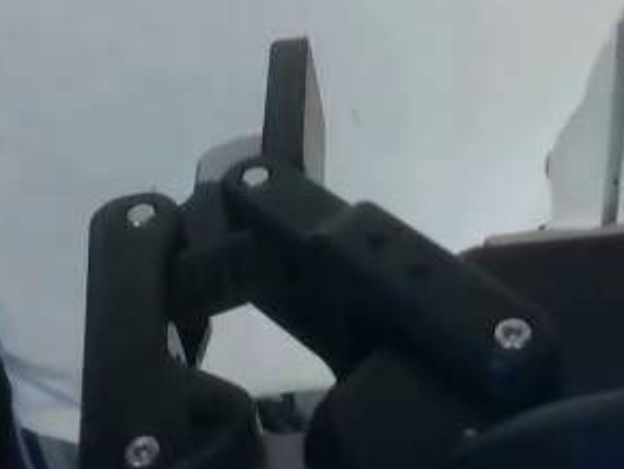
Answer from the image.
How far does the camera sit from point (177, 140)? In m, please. 0.724 m
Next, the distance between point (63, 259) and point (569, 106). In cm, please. 32.1 cm
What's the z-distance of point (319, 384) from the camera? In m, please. 0.831 m
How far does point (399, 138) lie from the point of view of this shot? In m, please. 0.704 m
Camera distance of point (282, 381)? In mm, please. 836 mm
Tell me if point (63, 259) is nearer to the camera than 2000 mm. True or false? true
